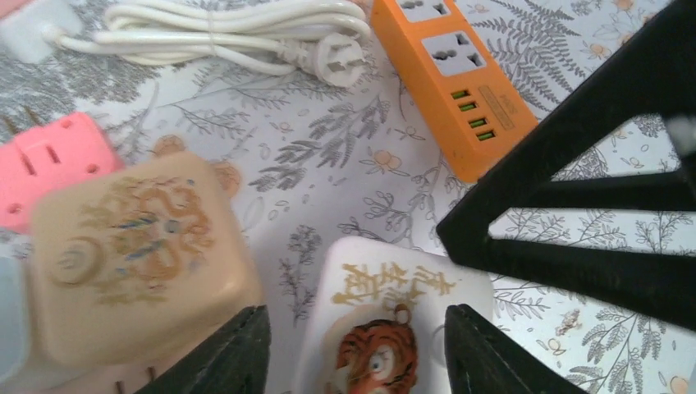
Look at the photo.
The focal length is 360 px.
### With two side-by-side cameras at this spot, which would have the bigger pixel offset between views: the pink charger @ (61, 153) or the beige cube socket?
A) the pink charger
B) the beige cube socket
B

### If the camera may only move in a straight line, which of the pink charger or the beige cube socket is the shorter trip to bump?
A) the beige cube socket
B) the pink charger
A

### Which half of the picture (left or right) would you mask so that the beige cube socket stays visible?
A) right
B) left
A

